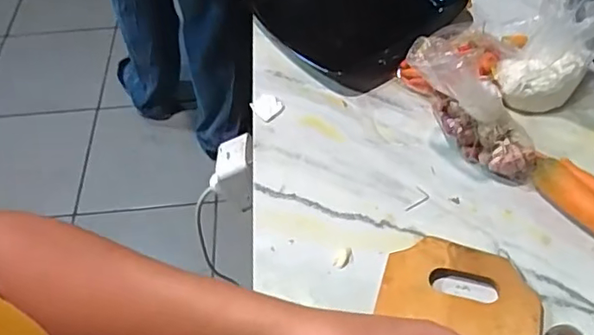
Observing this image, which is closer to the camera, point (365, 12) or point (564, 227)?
point (564, 227)

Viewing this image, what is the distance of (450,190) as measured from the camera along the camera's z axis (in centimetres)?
54.3

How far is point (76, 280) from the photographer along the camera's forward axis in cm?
34.1

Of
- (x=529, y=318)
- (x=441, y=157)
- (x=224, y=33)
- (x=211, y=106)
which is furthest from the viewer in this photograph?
(x=211, y=106)

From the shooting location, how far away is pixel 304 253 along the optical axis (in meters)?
0.518

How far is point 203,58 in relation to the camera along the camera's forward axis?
1.557 m

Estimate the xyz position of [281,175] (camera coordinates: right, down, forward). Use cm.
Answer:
(-1.5, 0.8, 56.8)

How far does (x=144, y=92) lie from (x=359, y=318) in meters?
1.560

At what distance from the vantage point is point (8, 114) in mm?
1899

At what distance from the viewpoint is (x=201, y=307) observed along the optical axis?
1.046 ft

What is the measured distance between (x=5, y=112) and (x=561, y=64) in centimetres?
181.6

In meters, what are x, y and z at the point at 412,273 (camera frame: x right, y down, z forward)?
(0.103, 0.094, 0.490)

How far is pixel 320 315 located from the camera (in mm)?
310

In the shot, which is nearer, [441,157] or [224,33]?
[441,157]

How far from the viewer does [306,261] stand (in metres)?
0.513

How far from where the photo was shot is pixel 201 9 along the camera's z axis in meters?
1.354

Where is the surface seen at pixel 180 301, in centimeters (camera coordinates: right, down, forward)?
(-6.6, 7.6, 32.3)

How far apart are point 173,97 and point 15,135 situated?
1.933 feet

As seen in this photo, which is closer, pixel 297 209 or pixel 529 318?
pixel 529 318

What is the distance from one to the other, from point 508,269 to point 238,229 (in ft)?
1.367

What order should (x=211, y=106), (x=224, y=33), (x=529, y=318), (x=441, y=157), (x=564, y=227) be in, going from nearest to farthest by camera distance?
1. (x=529, y=318)
2. (x=564, y=227)
3. (x=441, y=157)
4. (x=224, y=33)
5. (x=211, y=106)

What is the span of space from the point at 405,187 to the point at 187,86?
1.246 meters

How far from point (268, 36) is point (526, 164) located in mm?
338
